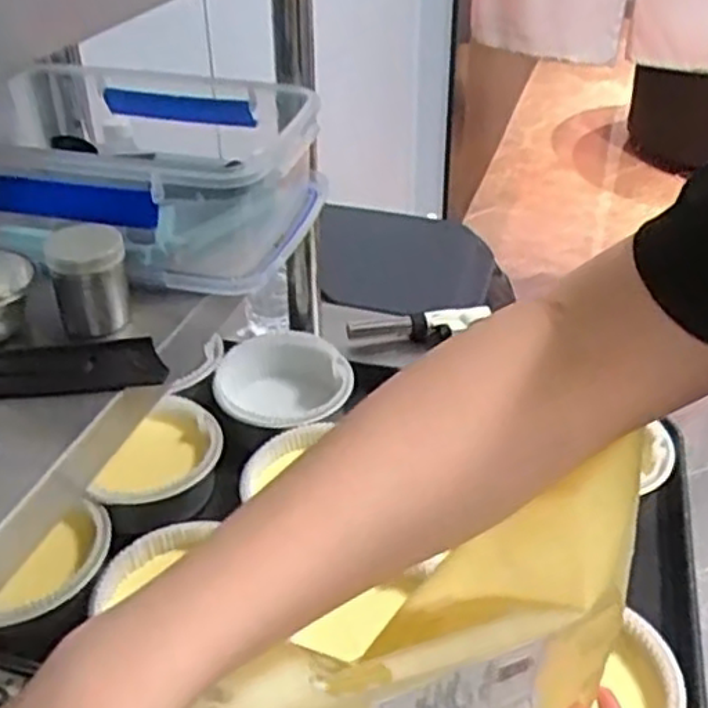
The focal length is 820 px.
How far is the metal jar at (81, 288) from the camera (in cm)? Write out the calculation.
Opposite edges: (86, 222), (86, 340)
Actual size: about 8.3 cm
Size in the image = 340 - 222 = 118 px
Distance from the camera = focal length * actual size / size in the image = 820 * 8.3 / 118 = 57.7 cm
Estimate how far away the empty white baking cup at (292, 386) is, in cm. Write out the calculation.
Opposite edges: (212, 382), (354, 382)
Actual size: about 14.4 cm
Size in the image = 354 - 212 = 142 px
Distance from the camera = focal length * actual size / size in the image = 820 * 14.4 / 142 = 83.2 cm
